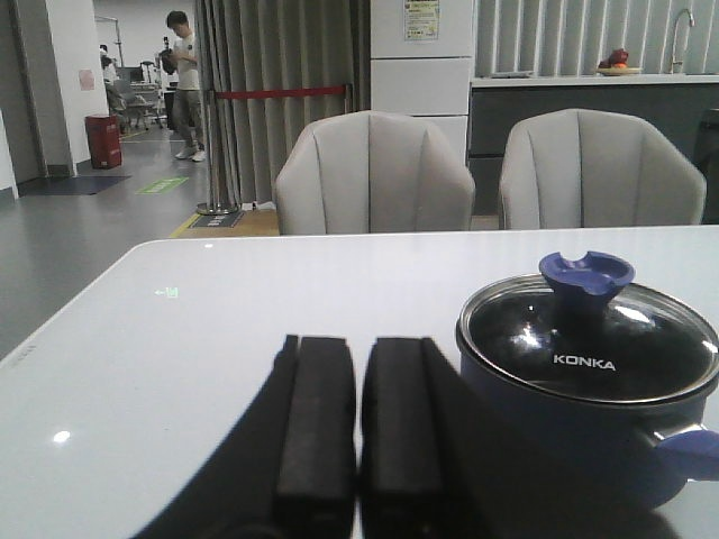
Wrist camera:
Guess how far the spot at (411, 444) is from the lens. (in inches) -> 3 inches.
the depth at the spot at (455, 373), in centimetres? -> 10 centimetres.
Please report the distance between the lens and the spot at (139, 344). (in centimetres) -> 57 centimetres.
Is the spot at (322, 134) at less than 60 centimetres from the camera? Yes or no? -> No.
